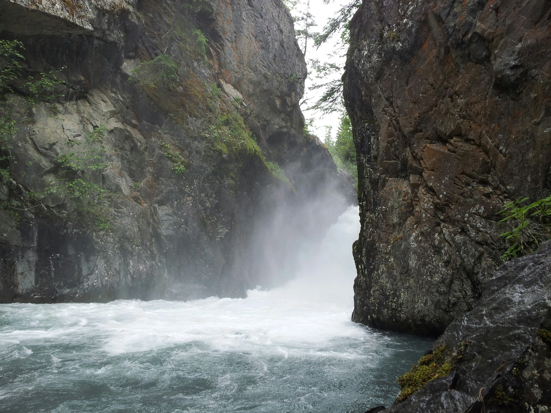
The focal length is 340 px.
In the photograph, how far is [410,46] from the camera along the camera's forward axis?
816 centimetres

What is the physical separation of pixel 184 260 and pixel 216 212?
2303mm

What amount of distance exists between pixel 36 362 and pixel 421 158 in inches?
319

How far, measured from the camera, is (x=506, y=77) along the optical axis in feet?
19.9

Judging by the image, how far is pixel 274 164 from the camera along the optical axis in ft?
62.9

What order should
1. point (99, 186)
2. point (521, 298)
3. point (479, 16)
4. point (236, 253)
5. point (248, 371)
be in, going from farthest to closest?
point (236, 253) → point (99, 186) → point (479, 16) → point (248, 371) → point (521, 298)

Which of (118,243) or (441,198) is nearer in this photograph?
(441,198)

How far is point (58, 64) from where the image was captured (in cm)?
1068

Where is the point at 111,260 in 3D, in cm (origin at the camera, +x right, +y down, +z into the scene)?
(-512, 169, 1068)

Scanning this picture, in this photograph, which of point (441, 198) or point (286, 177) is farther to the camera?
point (286, 177)

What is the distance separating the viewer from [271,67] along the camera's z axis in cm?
1966

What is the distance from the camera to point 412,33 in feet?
26.6

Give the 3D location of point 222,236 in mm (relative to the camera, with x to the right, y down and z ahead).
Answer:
(-2180, 1245, 14023)

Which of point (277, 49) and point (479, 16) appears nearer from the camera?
point (479, 16)

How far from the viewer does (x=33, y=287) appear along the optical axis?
9.08 m

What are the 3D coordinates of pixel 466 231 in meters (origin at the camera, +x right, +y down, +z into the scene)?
(3.73, 0.50, 6.70)

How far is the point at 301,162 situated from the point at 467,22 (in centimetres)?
1520

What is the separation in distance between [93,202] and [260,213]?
8118 millimetres

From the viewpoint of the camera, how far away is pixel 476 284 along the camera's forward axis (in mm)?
6500

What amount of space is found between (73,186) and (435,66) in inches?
400

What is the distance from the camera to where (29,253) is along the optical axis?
9.09 meters

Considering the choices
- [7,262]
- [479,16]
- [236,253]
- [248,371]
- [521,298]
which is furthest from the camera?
[236,253]

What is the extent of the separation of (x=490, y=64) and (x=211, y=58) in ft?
42.9
